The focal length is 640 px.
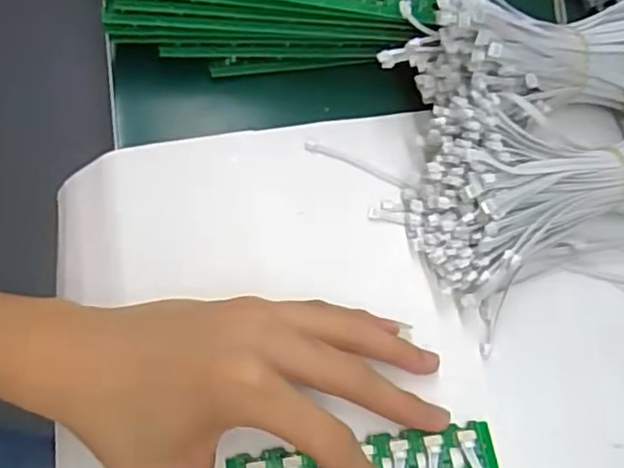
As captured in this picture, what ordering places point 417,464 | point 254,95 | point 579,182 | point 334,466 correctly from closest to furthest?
point 334,466, point 417,464, point 579,182, point 254,95

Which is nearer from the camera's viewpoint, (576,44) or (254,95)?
(576,44)

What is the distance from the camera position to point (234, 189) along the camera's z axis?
0.386m

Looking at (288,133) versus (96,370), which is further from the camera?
(288,133)

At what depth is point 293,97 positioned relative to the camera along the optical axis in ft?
1.286

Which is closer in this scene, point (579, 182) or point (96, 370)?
point (96, 370)

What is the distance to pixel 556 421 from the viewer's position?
0.303 meters

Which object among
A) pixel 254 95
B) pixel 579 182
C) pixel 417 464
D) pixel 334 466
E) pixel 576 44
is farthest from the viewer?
pixel 254 95

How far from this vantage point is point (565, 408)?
306 mm

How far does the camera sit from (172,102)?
39.5cm

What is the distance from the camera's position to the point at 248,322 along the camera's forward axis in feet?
0.830

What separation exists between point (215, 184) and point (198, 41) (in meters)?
0.082

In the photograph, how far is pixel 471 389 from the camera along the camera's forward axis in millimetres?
305

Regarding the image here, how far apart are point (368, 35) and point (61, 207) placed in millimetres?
206

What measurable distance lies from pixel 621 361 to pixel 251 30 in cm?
26.3

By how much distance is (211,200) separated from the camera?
391 mm

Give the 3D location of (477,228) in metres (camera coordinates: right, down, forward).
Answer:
(0.080, -0.002, 0.309)

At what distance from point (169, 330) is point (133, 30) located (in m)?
0.184

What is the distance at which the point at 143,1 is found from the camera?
348 mm

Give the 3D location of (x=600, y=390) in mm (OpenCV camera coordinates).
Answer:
(142, 77, 311)

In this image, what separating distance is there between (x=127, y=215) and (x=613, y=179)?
10.84 inches

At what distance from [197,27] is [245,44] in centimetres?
2.8

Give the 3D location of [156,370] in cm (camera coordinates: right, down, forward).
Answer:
(-6.0, 5.3, 24.3)
